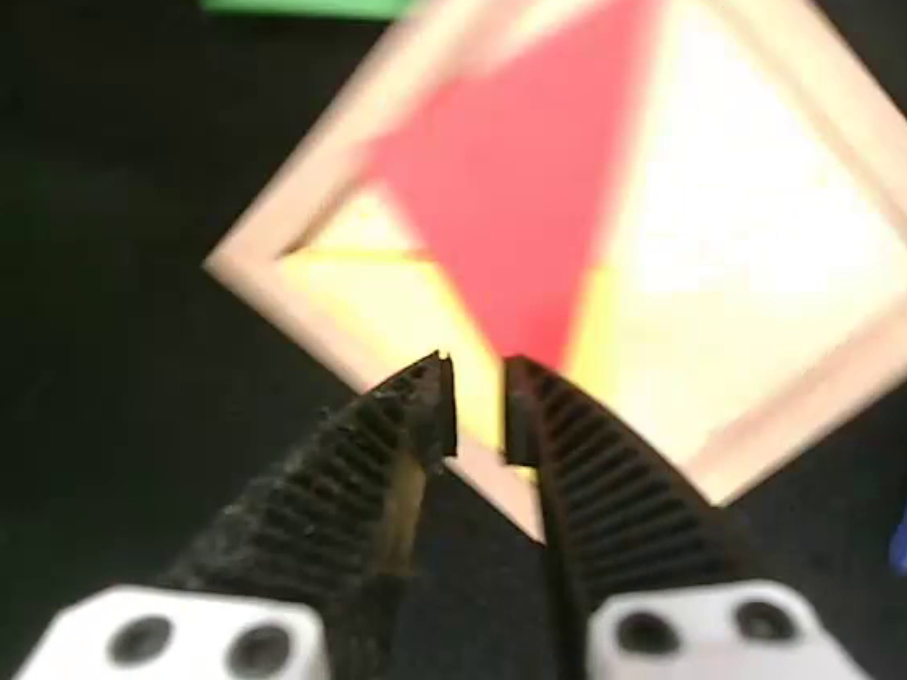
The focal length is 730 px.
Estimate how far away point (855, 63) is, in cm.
14.6
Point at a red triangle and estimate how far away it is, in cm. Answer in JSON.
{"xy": [517, 178], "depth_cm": 15.4}
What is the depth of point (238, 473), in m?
0.18
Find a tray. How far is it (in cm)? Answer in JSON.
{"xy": [841, 146], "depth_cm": 15.2}
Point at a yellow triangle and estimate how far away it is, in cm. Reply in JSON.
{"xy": [379, 310], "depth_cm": 16.3}
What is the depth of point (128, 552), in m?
0.19
